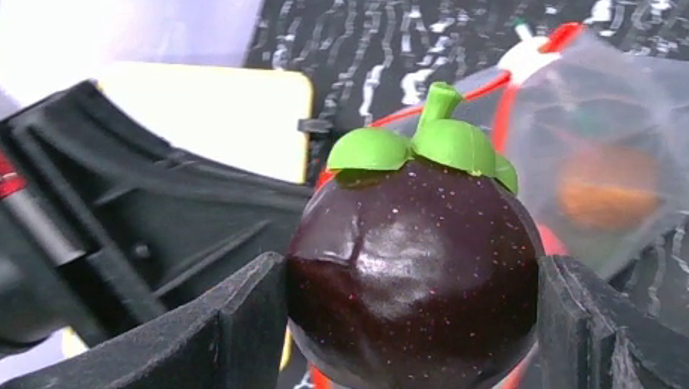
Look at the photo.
distance from camera to the spot at (309, 33) (centimetres) = 71
farther from viewpoint the spot at (348, 166) vs the spot at (61, 203) = spot at (61, 203)
the spot at (525, 251) camera range (centimetres) = 14
shallower of the spot at (388, 61) and the spot at (391, 246) = spot at (391, 246)
the spot at (304, 291) distance from viewpoint (centimetres) = 14
